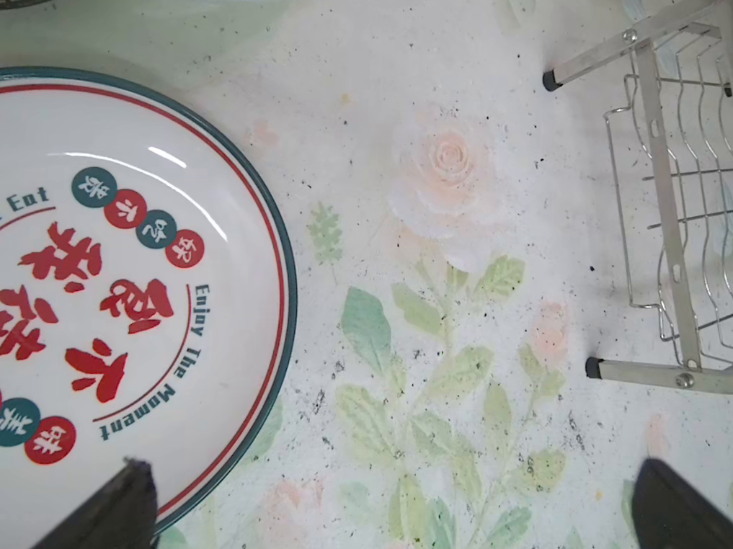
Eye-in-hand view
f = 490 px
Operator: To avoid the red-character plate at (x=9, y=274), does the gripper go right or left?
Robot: Right.
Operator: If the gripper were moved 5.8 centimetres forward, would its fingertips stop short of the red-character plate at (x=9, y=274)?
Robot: Yes.
